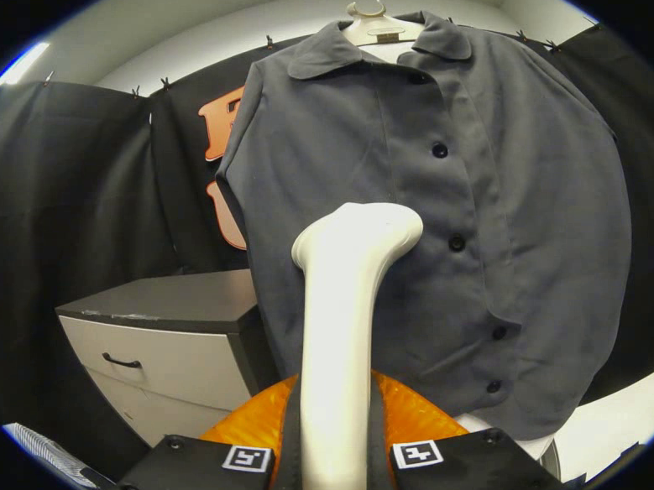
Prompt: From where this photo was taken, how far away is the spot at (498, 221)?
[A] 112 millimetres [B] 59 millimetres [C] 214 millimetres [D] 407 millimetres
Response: C

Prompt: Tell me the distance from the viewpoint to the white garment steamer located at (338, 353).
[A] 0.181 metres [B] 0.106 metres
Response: B

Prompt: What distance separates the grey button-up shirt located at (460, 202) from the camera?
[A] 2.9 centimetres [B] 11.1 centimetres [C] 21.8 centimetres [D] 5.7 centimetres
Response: C

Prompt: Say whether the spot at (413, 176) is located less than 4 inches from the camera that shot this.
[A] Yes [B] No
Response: B

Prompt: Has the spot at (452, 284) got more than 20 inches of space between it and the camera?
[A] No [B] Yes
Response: A

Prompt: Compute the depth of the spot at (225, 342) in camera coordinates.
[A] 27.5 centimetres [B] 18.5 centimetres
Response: A

